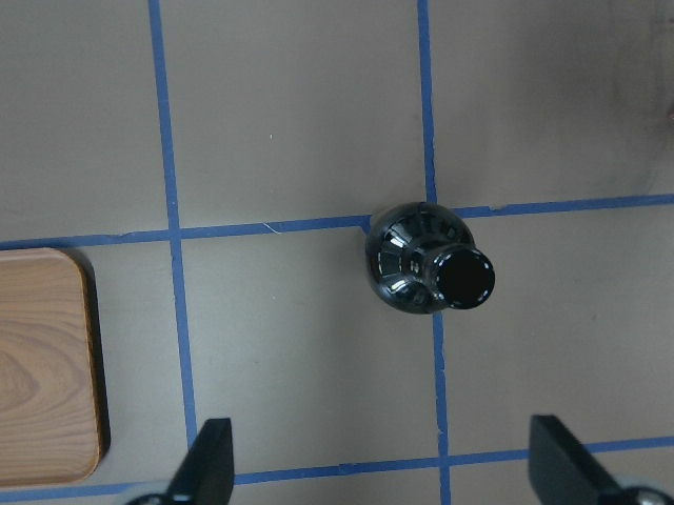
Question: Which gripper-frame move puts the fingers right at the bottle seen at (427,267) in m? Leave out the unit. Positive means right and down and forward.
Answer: 0.028, -0.043, 0.074

